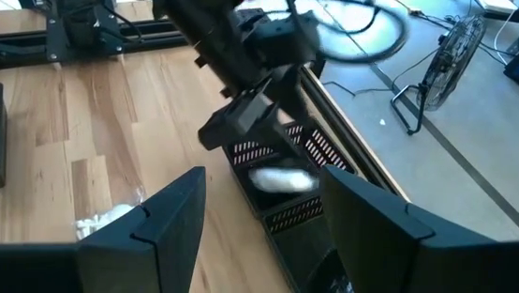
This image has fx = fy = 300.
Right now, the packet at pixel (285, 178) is 0.285 metres from the gripper tips.
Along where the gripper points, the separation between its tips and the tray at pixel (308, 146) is 0.337 metres.
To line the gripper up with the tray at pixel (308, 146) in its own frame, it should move 0.097 metres right and 0.144 metres down.
